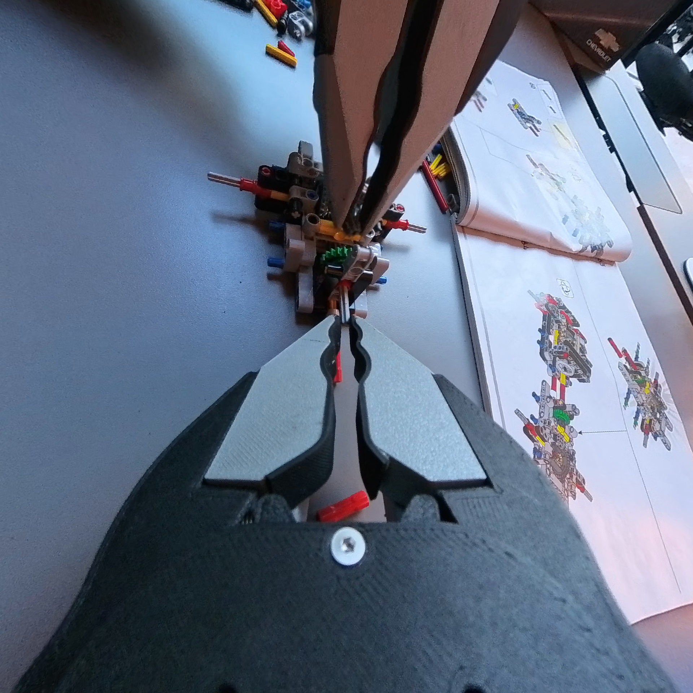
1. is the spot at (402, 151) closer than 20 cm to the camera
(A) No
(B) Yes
B
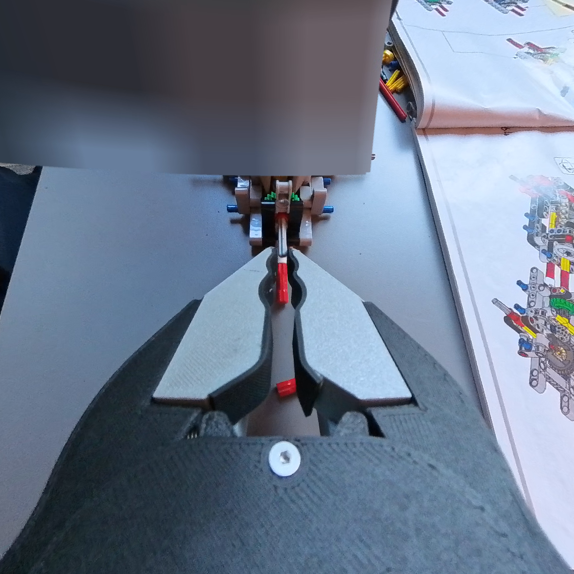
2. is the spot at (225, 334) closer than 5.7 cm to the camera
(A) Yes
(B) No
B
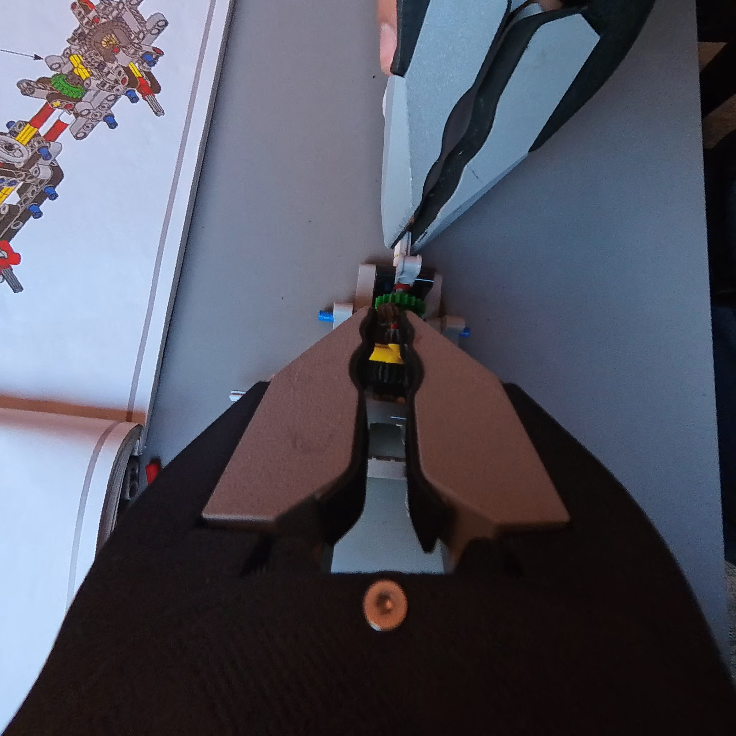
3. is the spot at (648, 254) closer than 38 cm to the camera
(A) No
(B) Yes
B
